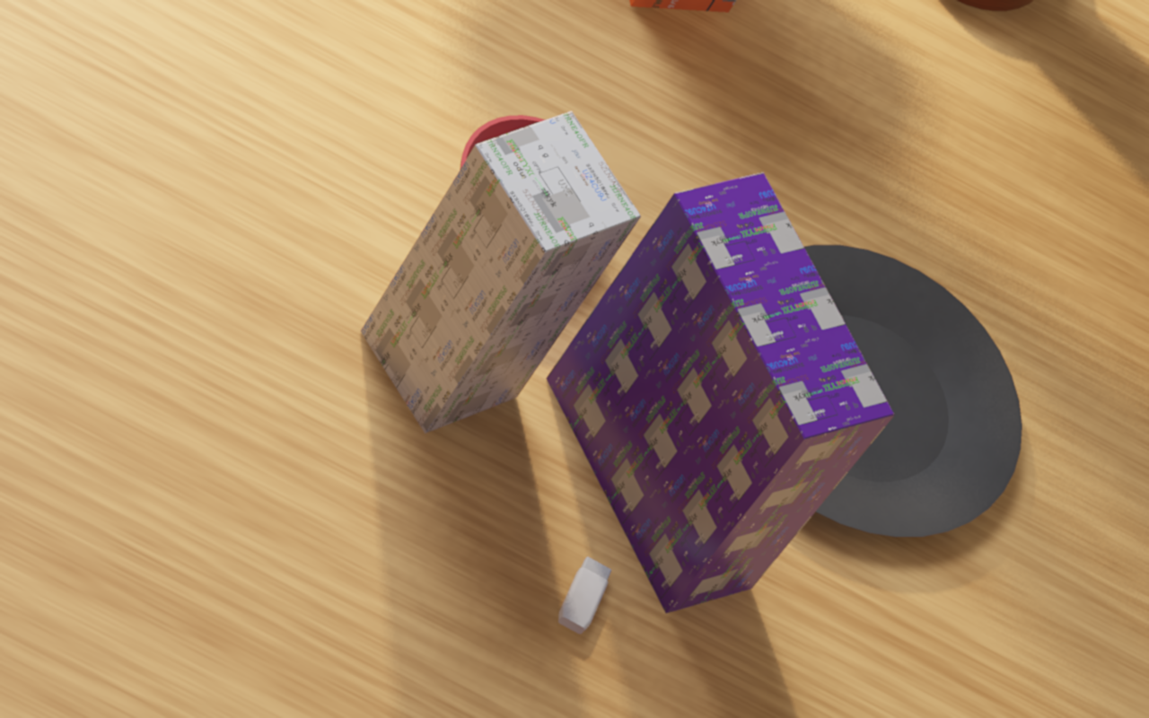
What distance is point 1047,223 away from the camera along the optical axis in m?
2.971

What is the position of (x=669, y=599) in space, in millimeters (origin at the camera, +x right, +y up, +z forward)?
(56, -143, 2689)

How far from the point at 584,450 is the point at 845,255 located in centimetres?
24.8

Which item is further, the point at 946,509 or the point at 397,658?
the point at 946,509

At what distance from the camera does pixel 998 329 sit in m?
2.908

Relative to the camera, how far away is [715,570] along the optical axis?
266.6 centimetres

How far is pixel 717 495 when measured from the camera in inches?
103.17

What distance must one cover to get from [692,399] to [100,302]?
35.4 cm

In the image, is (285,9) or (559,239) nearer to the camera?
(559,239)

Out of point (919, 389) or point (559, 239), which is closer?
point (559, 239)

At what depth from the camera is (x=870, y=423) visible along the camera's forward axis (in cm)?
255.9

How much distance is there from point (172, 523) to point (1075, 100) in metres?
0.764

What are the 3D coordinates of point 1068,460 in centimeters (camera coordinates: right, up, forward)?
(31.3, -6.5, 287.2)

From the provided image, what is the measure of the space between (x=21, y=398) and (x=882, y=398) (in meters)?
0.495

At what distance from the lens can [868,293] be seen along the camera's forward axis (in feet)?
9.419

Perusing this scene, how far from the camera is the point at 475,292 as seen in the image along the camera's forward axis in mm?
2610

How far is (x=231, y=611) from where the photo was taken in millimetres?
2587
